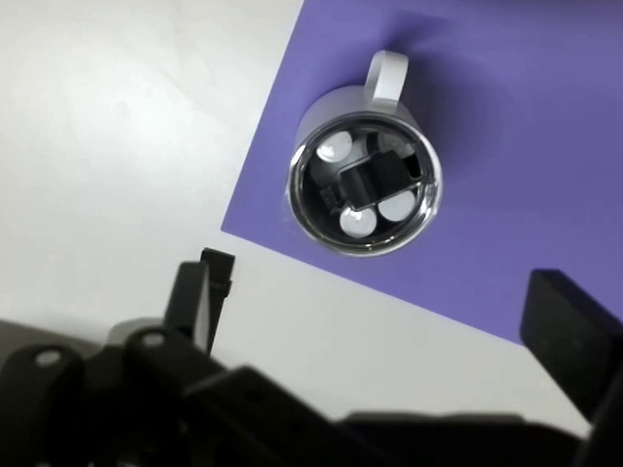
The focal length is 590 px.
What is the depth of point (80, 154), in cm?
45.1
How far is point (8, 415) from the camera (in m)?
0.09
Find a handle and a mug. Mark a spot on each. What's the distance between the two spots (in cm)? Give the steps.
Handle: pixel (389, 66), depth ≈ 32.5 cm
Mug: pixel (364, 173), depth ≈ 33.4 cm
Difference in the image plane ≈ 6.0 cm
Depth difference = 33.4 − 32.5 = 0.9 cm
Total distance = √(difference in the image plane² + depth difference²) = √(6.0² + 0.9²) = 6.1 cm
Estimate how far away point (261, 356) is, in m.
0.50
